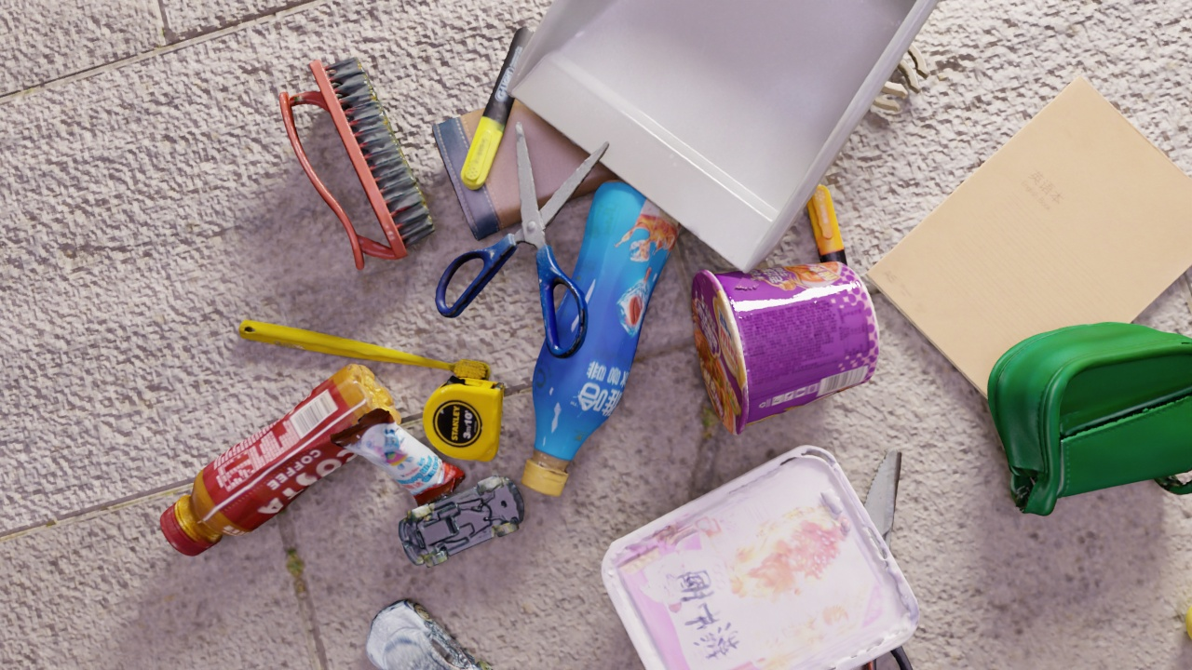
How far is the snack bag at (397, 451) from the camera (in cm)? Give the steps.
Edges: (355, 423), (451, 493)
Actual span across the view: about 8.2 cm
Span in pixels = sqrt((451 - 355)^2 + (493 - 423)^2) = 119 px
Focal length: about 850 px
Depth = focal length * actual span / span in pixels = 850 * 8.2 / 119 = 58.6 cm
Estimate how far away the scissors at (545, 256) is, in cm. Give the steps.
Edges: (519, 123), (448, 317)
Actual span across the view: about 14.0 cm
Span in pixels = sqrt((519 - 448)^2 + (317 - 123)^2) = 207 px
Depth = focal length * actual span / span in pixels = 850 * 14.0 / 207 = 57.5 cm
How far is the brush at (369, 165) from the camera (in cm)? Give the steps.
Edges: (312, 60), (403, 257)
Actual span across the view: about 15.6 cm
Span in pixels = sqrt((403 - 312)^2 + (257 - 60)^2) = 217 px
Depth = focal length * actual span / span in pixels = 850 * 15.6 / 217 = 61.1 cm
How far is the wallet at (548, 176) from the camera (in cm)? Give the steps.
Edges: (471, 233), (611, 172)
Actual span across the view: about 11.1 cm
Span in pixels = sqrt((611 - 471)^2 + (233 - 172)^2) = 153 px
Depth = focal length * actual span / span in pixels = 850 * 11.1 / 153 = 61.7 cm
